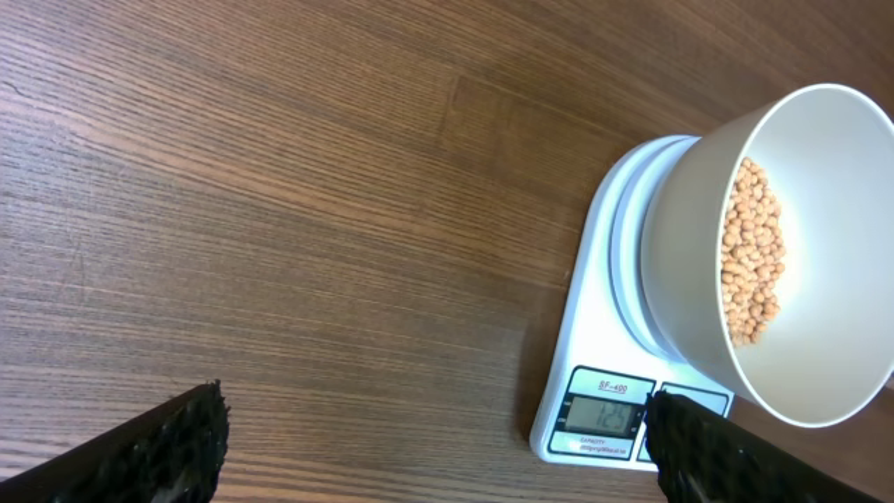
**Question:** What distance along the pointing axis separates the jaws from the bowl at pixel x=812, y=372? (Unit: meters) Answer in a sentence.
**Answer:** Along the gripper's pointing direction, the bowl at pixel x=812, y=372 lies ahead of the fingertips by 0.124 meters.

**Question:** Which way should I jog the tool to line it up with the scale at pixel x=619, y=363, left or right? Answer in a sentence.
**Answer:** The scale at pixel x=619, y=363 is positioned to the gripper's right.

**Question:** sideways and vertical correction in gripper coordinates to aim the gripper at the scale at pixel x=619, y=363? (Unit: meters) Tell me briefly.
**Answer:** You'd move 0.103 meters right and 0.106 meters down.

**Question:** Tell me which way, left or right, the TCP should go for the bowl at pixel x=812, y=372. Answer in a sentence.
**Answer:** The side of the gripper that the bowl at pixel x=812, y=372 is on is the right.

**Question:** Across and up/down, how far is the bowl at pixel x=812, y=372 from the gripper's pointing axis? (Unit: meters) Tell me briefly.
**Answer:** You'd move 0.203 meters right and 0.097 meters down.

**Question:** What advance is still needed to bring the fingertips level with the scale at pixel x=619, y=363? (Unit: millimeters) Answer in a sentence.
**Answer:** Along the gripper's pointing direction, the scale at pixel x=619, y=363 lies ahead of the fingertips by 143 millimeters.

